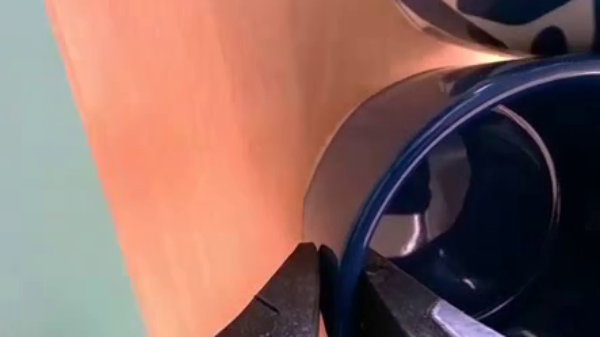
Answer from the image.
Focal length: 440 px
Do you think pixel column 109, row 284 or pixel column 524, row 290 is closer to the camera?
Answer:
pixel column 524, row 290
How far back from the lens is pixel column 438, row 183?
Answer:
around 155 millimeters
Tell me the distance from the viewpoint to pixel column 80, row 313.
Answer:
around 317 millimeters
